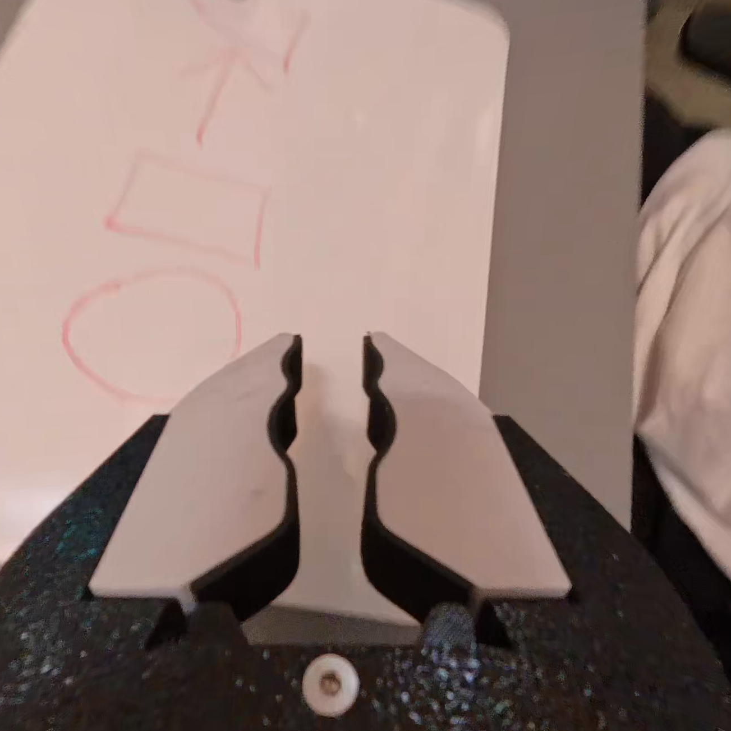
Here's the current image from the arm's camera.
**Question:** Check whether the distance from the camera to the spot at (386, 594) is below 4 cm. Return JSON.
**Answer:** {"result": false}

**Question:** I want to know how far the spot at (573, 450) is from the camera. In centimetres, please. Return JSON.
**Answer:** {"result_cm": 20.5}

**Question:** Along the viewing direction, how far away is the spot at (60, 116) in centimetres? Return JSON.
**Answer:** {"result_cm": 18.6}

